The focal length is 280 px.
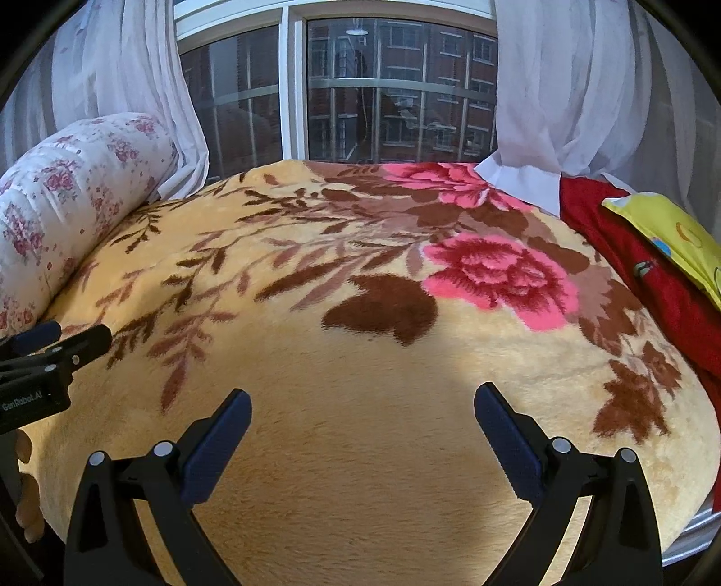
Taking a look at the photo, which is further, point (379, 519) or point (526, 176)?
point (526, 176)

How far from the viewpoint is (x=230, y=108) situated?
0.523 m

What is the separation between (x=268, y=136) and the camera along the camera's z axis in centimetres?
59.2

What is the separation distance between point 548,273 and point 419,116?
20.44 inches

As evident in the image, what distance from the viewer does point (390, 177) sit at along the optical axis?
0.506 metres

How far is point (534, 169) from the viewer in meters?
0.429

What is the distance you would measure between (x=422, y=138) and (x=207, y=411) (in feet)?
2.360

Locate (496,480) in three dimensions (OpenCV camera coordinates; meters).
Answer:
(0.078, 0.098, 0.126)

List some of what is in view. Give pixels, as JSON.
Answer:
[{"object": "red cloth", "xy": [654, 271]}, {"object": "window", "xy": [383, 99]}, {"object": "yellow pillow", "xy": [676, 235]}]

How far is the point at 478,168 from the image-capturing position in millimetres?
499

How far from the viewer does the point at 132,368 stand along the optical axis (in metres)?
0.175

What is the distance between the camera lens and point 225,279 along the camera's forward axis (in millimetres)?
273

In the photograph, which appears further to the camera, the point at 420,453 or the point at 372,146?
the point at 372,146

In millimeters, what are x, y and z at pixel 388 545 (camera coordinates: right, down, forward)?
(13, 117, 103)

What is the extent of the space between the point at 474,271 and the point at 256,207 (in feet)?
1.149

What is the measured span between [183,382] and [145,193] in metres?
0.547

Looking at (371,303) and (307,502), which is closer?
(307,502)

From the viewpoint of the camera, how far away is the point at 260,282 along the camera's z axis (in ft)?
0.888
